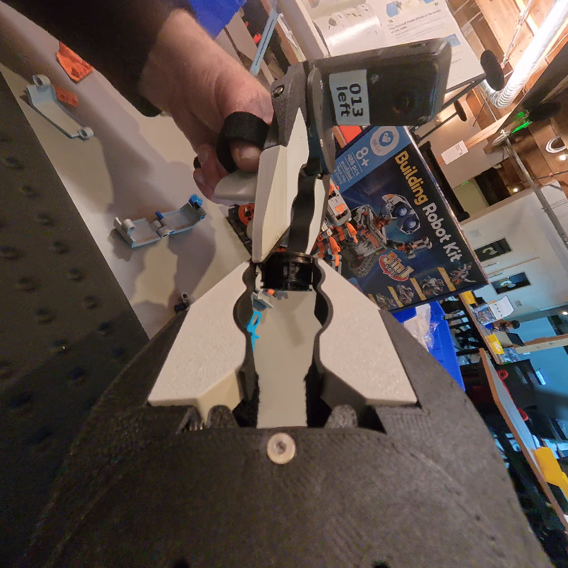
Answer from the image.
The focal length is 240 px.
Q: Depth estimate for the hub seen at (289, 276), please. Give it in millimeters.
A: 128 millimeters
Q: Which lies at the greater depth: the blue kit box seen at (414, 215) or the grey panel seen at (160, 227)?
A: the blue kit box
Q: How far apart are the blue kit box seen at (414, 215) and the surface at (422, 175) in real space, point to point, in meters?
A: 0.063 meters
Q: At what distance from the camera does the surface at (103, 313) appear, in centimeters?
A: 16.7 centimeters
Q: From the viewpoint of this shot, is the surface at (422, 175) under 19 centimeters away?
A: no
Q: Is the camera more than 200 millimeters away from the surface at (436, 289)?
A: yes
